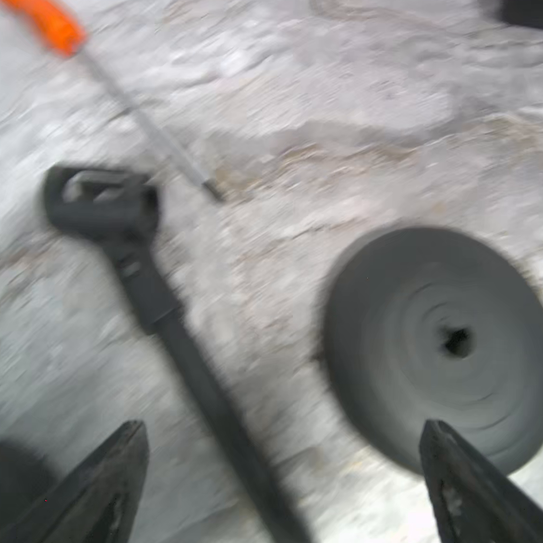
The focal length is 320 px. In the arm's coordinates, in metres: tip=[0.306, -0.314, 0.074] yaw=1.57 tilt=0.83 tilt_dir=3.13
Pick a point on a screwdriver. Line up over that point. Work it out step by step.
Screwdriver: pixel (60, 30)
Where the gripper would land: (284, 420)
Error right in the picture ~ -0.142 m
Error up in the picture ~ 0.211 m
Picture right, in the arm's axes = (cos(yaw), sin(yaw)) = (cos(1.57), sin(1.57)) = (0.001, 1.000)
Picture up, in the arm's axes = (-sin(yaw), cos(yaw)) = (-1.000, 0.001)
Move = error right * picture right + error up * picture up = -0.142 * (0.001, 1.000) + 0.211 * (-1.000, 0.001) = (-0.211, -0.142) m
Goal = tip + move = (0.306, -0.314) + (-0.211, -0.142) = (0.095, -0.456) m
Distance to move = sqrt((-0.211)**2 + (-0.142)**2) = 0.254 m
Lined up already (within 0.02 m)? 0.254 >= 0.02, so no
